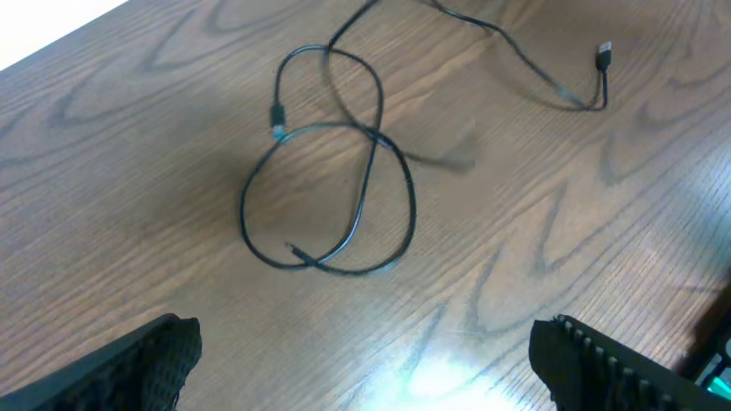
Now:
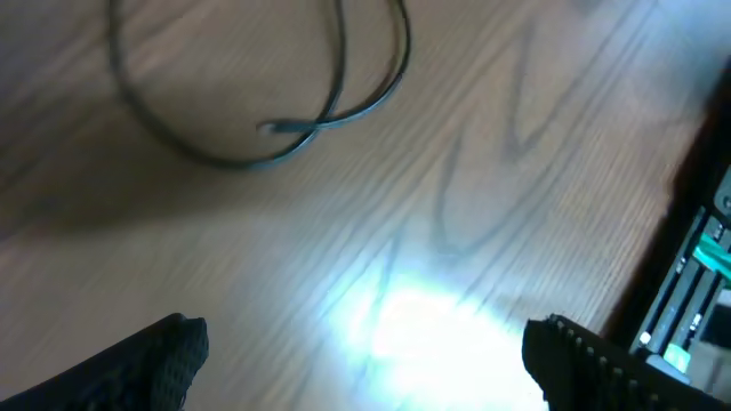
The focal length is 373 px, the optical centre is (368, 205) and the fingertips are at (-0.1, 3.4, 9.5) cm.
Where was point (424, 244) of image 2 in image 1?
[459, 321]
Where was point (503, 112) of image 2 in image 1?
[534, 240]
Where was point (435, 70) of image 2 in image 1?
[488, 204]
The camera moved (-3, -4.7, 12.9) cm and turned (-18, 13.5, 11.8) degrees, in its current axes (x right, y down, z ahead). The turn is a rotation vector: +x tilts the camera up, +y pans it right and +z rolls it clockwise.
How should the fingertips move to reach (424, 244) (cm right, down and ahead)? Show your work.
In image 1: (459, 321)
Lens distortion: small
Corrected for the turn = (459, 321) rotated by (18, -13.5, -11.8) degrees = (376, 188)
Disparity in y = 188 - 244 = -56 px
Pixels from centre = 188 - 205 = -17 px
Depth = (focal length * move down - pixels from centre * move ahead) / disparity = (373 * (-4.7) - (-17) * 12.9) / (-56) = (-1753.1 - (-219.3)) / (-56) = -1533.8 / (-56) = 27.4 cm
Right of the camera = (x - centre x) * depth / focal length = (424 - 368) * 27.4 / 373 = 4.1 cm
Down from the camera = (y - centre y) * depth / focal length = (244 - 205) * 27.4 / 373 = 2.9 cm
Offset = (right, down, depth) - fingertips = (4.1, 2.9, 27.4) - (-0.1, 3.4, 9.5) = (4.2, -0.5, 17.9) cm
Between the fingers? no
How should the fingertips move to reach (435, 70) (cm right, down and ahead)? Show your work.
In image 1: (488, 204)
Lens distortion: small
Corrected for the turn = (488, 204) rotated by (18, -13.5, -11.8) degrees = (385, 69)
Disparity in x = 385 - 435 = -50 px
Pixels from centre = 385 - 368 = 17 px
Depth = (focal length * move right - pixels from centre * move ahead) / disparity = (373 * (-3) - 17 * 12.9) / (-50) = (-1119 - 219.3) / (-50) = -1338.3 / (-50) = 26.8 cm
Right of the camera = (x - centre x) * depth / focal length = (435 - 368) * 26.8 / 373 = 4.8 cm
Down from the camera = (y - centre y) * depth / focal length = (70 - 205) * 26.8 / 373 = -9.7 cm
Offset = (right, down, depth) - fingertips = (4.8, -9.7, 26.8) - (-0.1, 3.4, 9.5) = (4.9, -13.1, 17.3) cm
Between the fingers? no
